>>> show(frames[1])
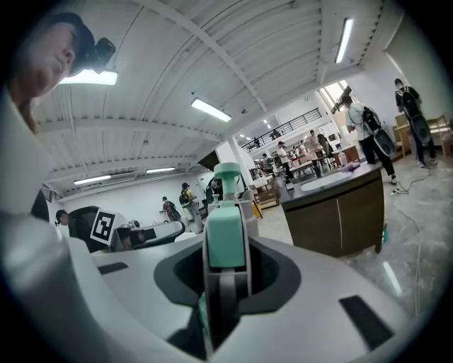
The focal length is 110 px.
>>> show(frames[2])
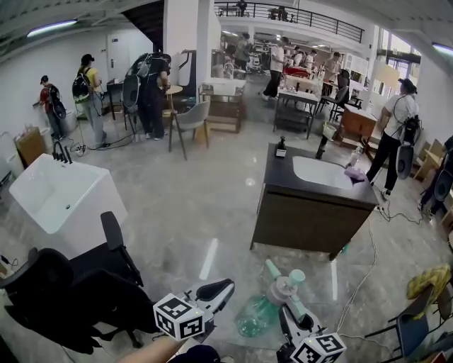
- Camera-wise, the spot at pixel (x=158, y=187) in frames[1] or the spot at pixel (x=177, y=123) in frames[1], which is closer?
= spot at pixel (x=177, y=123) in frames[1]
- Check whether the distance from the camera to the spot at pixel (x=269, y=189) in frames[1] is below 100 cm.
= nope
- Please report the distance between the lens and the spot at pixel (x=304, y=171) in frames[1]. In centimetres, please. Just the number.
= 266
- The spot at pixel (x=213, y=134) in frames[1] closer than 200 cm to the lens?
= nope
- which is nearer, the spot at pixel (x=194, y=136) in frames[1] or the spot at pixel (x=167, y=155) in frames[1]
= spot at pixel (x=194, y=136) in frames[1]
